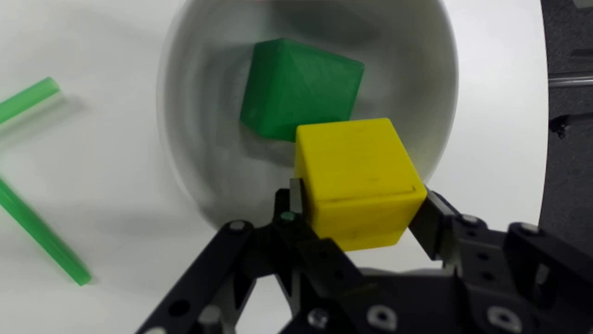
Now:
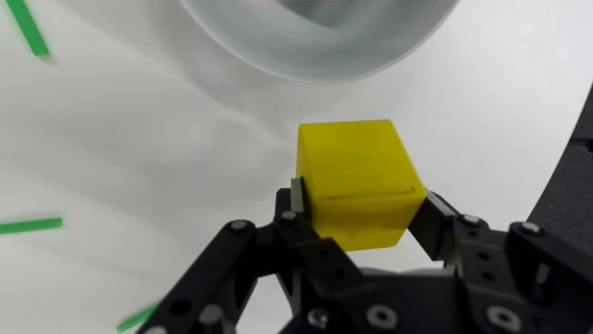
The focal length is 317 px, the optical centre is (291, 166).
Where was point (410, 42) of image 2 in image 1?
hidden
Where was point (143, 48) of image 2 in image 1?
[168, 245]
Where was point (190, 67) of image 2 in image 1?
hidden
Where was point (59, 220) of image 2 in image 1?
out of view
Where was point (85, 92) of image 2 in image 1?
[124, 302]
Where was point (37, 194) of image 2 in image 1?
out of view
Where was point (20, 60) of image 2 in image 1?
[59, 300]
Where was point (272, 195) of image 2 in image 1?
hidden
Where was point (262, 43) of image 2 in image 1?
hidden
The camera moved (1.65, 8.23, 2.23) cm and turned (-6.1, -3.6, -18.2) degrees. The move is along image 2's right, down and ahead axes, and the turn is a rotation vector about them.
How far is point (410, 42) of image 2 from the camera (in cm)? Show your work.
Same point in image 1: hidden, so can't triangulate
Depth ≈ 16.5 cm
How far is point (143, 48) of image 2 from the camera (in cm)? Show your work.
Same point in image 1: (168, 245)
Lens distortion: small
Without the rotation = (168, 245) rotated by (6.1, 3.6, 18.2) degrees = (179, 172)
Shift in y = 172 - 48 = 124 px
Pixels from centre = 172 - 166 = 6 px
Depth = (focal length * move down - pixels from centre * move ahead) / shift = (317 * 8.23 - 6 * 2.23) / 124 = (2608.91 - 13.38) / 124 = 2595.53 / 124 = 20.9 cm
